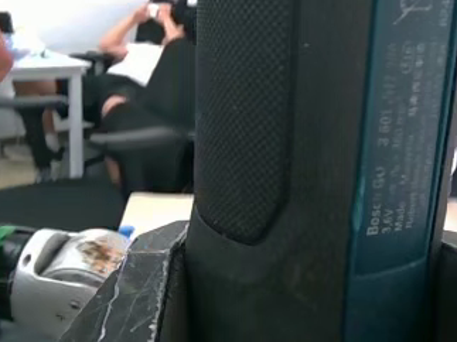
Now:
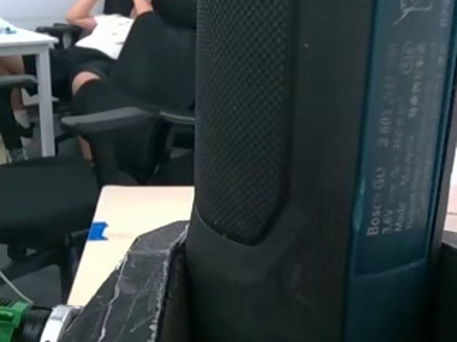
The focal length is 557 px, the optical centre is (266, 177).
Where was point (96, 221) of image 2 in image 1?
[123, 225]
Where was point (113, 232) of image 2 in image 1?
hidden
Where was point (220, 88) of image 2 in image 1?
on the gripper
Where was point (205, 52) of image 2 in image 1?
on the gripper
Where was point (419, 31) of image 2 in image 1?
on the gripper
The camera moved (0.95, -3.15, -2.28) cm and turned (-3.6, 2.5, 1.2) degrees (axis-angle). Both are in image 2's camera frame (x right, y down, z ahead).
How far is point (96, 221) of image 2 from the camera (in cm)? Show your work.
Same point in image 1: (123, 225)
Lens distortion: small
Corrected for the turn = (123, 225) rotated by (3.6, -2.5, -1.2) degrees = (98, 194)
Shift in y = 194 − 221 = -27 px
Pixels from centre = 194 − 177 = 17 px
Depth = (focal length × move down − pixels from centre × move ahead) ÷ shift = (557 × (-3.15) − 17 × (-2.28)) ÷ (-27) = (-1754.55 − (-38.76)) ÷ (-27) = -1715.79 ÷ (-27) = 63.5 cm
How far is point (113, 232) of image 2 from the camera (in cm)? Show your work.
Same point in image 1: hidden, so can't triangulate
Depth ≈ 60.3 cm
